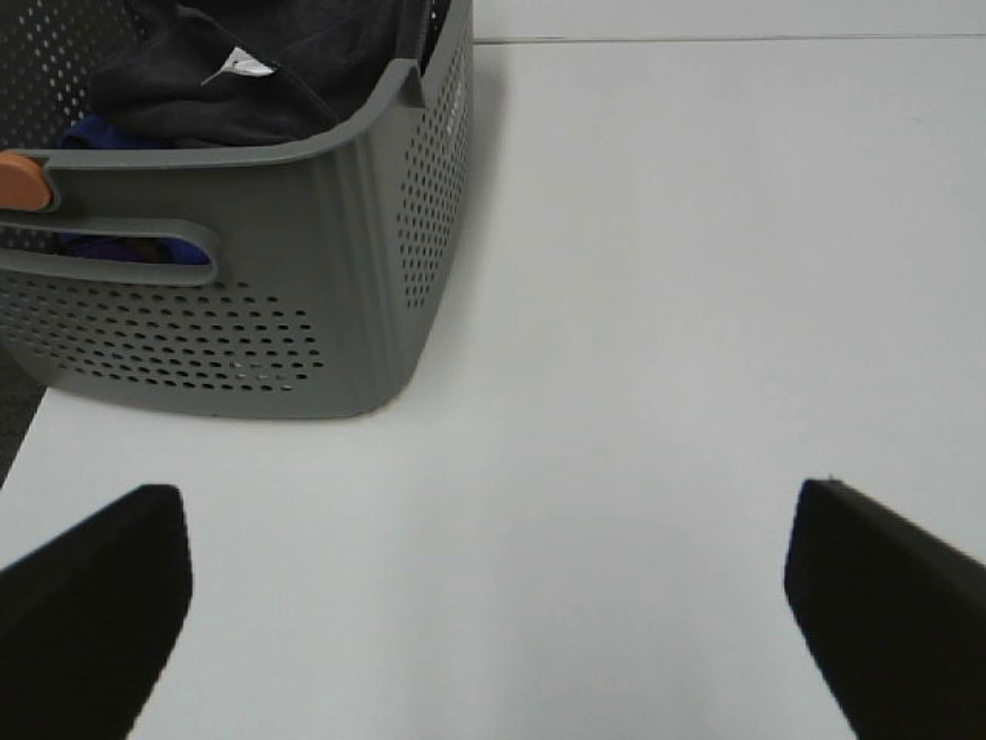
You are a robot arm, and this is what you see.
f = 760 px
Operator: For the quickest grab of the grey perforated plastic basket located at 327,232, should the gripper parked at the left or right edge of the picture be used?
Robot: Left
Operator: If the centre marker had to be moved to sit on the grey perforated plastic basket located at 327,232, should the marker go right or left?
Robot: Left
